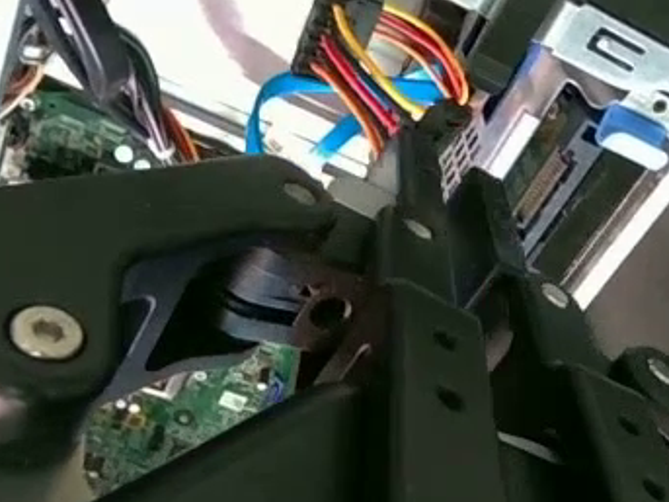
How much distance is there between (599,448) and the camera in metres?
0.089

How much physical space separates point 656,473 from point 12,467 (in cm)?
6.9

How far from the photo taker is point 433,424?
0.262 ft

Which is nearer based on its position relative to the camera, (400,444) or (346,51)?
(400,444)

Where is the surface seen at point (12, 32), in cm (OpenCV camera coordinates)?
(-6.8, -4.6, 16.5)

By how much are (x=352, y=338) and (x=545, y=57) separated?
0.404 ft

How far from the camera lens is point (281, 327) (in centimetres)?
11.9

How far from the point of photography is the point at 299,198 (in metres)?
0.118

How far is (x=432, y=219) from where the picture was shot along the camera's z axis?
0.129 meters

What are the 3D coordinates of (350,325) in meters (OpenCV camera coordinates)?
(0.002, 0.011, 0.114)

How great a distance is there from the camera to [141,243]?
9.1cm

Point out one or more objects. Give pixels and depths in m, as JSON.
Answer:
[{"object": "board", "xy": [186, 393], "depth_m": 0.421}]

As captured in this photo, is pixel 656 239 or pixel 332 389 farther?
pixel 656 239

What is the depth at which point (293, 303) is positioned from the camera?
0.117 meters

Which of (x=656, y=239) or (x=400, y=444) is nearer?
(x=400, y=444)

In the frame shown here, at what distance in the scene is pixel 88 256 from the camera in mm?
85

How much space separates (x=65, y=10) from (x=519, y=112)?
11.9cm

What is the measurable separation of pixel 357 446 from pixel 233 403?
35.2 cm
